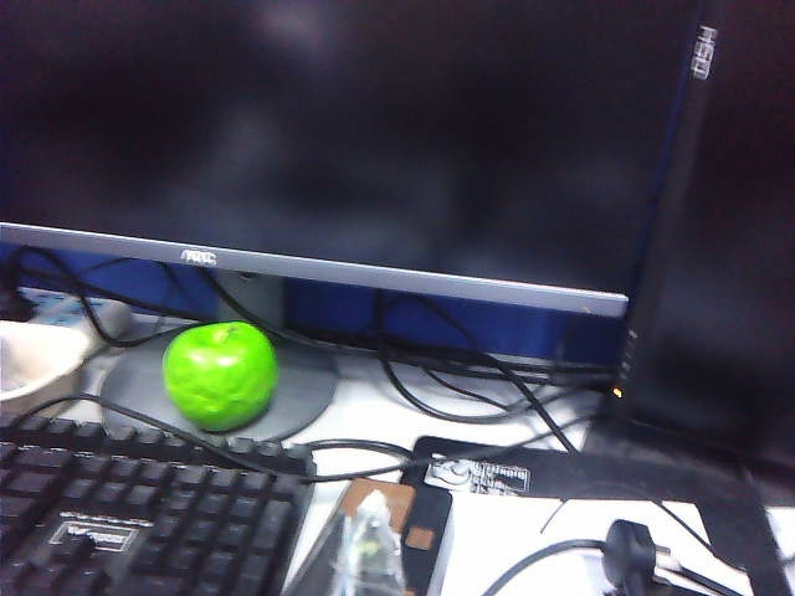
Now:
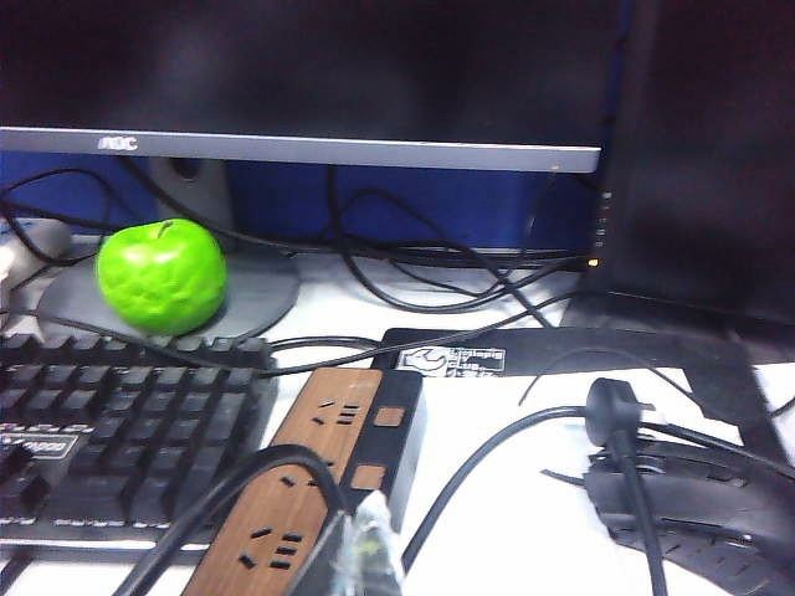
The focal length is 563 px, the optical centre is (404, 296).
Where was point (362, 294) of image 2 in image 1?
[395, 397]
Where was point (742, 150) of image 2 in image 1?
[757, 310]
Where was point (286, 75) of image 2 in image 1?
[351, 213]
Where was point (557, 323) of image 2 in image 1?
[579, 446]
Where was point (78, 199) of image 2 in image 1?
[144, 283]
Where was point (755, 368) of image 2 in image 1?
[768, 511]
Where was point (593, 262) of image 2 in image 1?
[616, 392]
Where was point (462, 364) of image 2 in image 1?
[487, 481]
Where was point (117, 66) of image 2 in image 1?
[206, 195]
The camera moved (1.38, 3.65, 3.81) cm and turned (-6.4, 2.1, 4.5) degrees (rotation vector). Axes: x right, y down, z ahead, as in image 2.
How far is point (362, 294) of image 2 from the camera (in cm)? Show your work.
In image 1: (395, 397)
Lens distortion: small
With the camera's turn undone = (395, 397) rotated by (6.4, -2.1, -4.5) degrees = (380, 334)
Parallax in y = 334 - 294 = 40 px
Pixels from centre = 334 - 296 = 38 px
Depth = (focal length * move down - pixels from centre * move ahead) / parallax = (563 * 3.65 - 38 * 3.81) / 40 = (2054.95 - 144.78) / 40 = 1910.17 / 40 = 47.8 cm
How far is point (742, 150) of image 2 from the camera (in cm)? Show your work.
In image 1: (757, 310)
Lens distortion: small
With the camera's turn undone = (757, 310) rotated by (6.4, -2.1, -4.5) degrees = (728, 221)
Parallax in y = 221 - 150 = 71 px
Pixels from centre = 221 - 296 = -75 px
Depth = (focal length * move down - pixels from centre * move ahead) / parallax = (563 * 3.65 - (-75) * 3.81) / 71 = (2054.95 - (-285.75)) / 71 = 2340.7 / 71 = 33.0 cm
